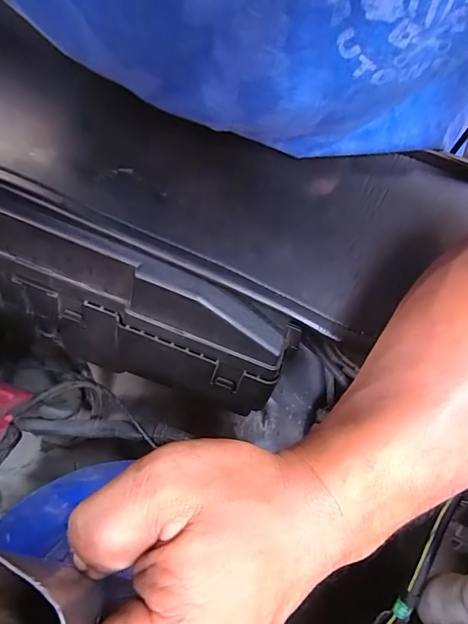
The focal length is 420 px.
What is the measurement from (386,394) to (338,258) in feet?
0.463

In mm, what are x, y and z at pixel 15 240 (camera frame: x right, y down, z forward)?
(-127, -38, 275)

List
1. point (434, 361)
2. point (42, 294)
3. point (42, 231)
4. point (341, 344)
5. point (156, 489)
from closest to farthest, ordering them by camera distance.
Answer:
point (156, 489) < point (434, 361) < point (42, 231) < point (42, 294) < point (341, 344)

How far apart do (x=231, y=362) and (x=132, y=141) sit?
0.173m

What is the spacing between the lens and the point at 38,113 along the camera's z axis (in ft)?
1.090

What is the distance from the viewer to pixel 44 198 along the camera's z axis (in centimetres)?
27.5

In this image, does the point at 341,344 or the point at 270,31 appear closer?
the point at 270,31

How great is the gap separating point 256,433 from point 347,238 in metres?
0.204

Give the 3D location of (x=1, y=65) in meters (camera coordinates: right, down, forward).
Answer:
(-0.160, -0.166, 0.351)

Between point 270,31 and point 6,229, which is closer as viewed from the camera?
point 270,31

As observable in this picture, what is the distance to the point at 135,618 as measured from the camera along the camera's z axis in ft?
0.362

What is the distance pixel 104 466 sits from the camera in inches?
12.94

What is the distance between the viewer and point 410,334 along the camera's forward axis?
18.9cm

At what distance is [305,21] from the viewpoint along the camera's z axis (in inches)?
7.87

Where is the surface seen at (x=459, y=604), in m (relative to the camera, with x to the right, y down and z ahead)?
(0.131, 0.169, 0.202)

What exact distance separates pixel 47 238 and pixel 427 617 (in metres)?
0.334

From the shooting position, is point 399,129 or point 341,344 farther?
point 341,344

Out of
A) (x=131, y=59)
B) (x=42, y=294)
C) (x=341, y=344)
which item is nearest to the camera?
(x=131, y=59)

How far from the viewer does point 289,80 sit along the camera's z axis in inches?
8.89

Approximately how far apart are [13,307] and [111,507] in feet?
0.744

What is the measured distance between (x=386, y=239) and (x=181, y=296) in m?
0.152

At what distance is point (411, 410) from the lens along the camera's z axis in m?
0.158

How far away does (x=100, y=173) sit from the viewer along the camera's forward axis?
29.8 centimetres
